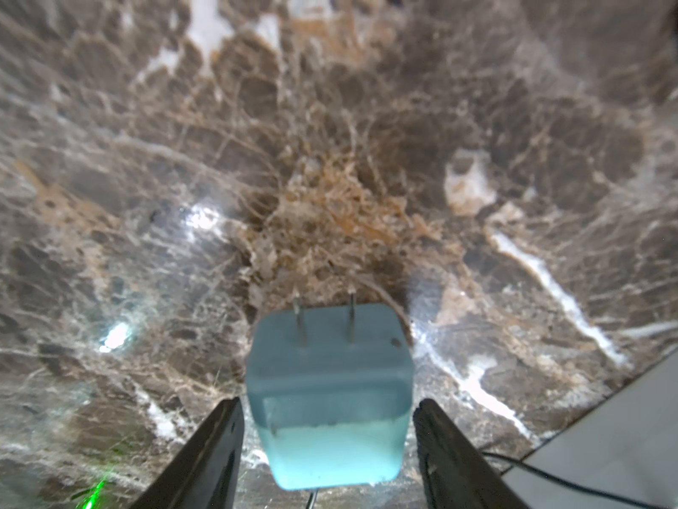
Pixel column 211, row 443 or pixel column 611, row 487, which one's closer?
Pixel column 211, row 443 is closer.
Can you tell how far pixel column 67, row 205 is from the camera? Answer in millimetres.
Looks like 68 millimetres.
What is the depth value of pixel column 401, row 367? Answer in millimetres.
67 millimetres, roughly.
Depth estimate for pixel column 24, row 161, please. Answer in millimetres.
Its depth is about 63 millimetres.
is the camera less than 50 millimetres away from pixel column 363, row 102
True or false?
false
